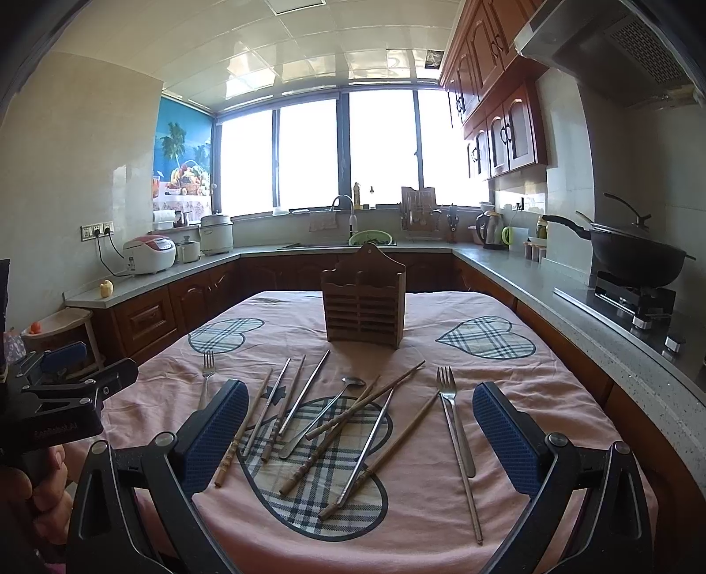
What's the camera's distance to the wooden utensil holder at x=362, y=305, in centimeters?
45.8 cm
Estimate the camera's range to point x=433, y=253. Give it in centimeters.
148.1 cm
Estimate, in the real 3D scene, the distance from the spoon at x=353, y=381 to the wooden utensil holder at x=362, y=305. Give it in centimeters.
14.4 cm
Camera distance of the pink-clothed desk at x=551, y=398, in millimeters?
273 mm
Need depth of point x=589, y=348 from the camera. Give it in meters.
0.316 m
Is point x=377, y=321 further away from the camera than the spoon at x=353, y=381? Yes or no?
yes
